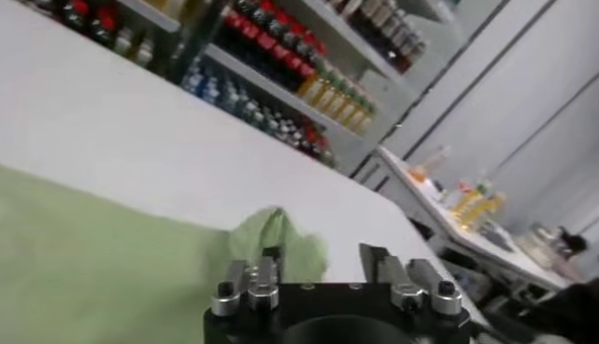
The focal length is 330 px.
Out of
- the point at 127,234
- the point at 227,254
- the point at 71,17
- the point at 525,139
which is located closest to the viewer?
the point at 127,234

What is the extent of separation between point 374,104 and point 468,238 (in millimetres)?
745

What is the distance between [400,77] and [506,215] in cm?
333.0

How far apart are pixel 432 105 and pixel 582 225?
2.88 meters

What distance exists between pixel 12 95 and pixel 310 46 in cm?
118.0

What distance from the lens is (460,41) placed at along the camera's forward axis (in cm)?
146.5

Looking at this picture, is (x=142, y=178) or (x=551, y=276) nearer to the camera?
(x=142, y=178)

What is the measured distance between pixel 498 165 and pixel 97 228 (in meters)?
3.84

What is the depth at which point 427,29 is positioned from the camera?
1644 mm

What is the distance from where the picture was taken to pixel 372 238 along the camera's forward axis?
59.6cm

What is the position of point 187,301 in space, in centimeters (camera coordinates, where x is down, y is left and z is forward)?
(9.6, 8.3, 24.9)

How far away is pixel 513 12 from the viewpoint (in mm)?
2383

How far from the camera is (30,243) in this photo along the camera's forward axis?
0.665ft

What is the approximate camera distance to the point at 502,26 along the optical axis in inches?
95.36

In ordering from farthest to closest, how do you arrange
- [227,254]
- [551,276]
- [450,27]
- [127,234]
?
[551,276] → [450,27] → [227,254] → [127,234]

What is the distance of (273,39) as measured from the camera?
127.0 cm

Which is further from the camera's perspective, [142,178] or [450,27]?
[450,27]

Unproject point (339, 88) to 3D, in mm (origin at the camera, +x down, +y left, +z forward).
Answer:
(-377, -181, 1507)

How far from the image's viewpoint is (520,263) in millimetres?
1756

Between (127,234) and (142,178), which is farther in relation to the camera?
(142,178)

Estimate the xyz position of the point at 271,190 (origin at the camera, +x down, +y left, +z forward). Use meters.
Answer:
(0.027, 0.039, 0.476)

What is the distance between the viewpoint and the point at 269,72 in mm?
1351

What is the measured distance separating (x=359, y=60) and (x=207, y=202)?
1643 millimetres
